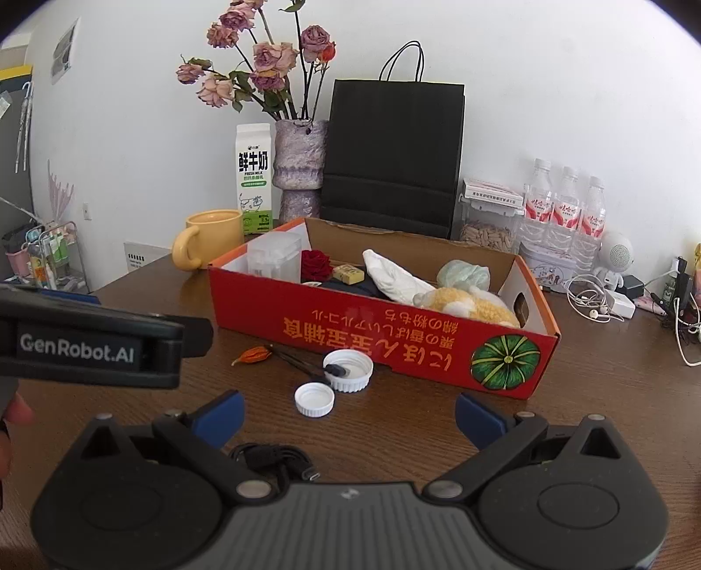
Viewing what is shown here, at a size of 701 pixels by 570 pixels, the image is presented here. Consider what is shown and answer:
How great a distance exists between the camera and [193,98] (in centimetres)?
71.8

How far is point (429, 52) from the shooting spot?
0.492m

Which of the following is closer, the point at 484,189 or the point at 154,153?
the point at 484,189

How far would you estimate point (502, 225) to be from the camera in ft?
1.673

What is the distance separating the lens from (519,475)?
56 mm

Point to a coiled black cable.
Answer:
[276,458]

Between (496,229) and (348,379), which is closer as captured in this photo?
(348,379)

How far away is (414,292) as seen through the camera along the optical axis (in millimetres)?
356

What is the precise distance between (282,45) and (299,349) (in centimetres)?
53.0

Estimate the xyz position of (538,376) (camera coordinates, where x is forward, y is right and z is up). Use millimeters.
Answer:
(245, 161, -51)

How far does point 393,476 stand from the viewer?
0.195 metres

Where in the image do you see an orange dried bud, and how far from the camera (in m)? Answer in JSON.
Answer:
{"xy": [254, 354], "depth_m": 0.283}

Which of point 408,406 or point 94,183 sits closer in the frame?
point 408,406

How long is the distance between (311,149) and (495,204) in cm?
36.0

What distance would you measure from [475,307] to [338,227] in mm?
269

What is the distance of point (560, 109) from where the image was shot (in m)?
0.449

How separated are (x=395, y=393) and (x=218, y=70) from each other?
36.68 inches

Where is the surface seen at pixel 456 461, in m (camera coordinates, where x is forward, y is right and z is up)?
(0.206, 0.074, -0.102)

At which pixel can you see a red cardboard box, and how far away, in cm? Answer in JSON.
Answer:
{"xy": [372, 325], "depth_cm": 27.0}

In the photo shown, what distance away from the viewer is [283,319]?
0.297 m
